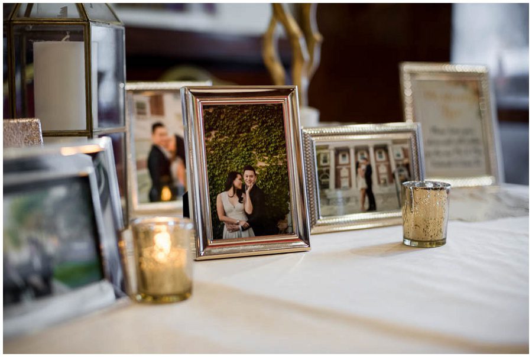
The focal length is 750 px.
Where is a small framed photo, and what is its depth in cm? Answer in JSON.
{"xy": [54, 248], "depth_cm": 65.1}
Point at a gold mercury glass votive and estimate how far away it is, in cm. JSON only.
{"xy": [163, 259], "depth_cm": 68.2}
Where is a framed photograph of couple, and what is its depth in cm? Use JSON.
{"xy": [245, 171], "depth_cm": 82.8}
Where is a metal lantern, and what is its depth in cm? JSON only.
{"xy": [69, 72], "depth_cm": 84.7}
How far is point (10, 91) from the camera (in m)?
0.84
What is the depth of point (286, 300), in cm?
69.3
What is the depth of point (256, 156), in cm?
83.5
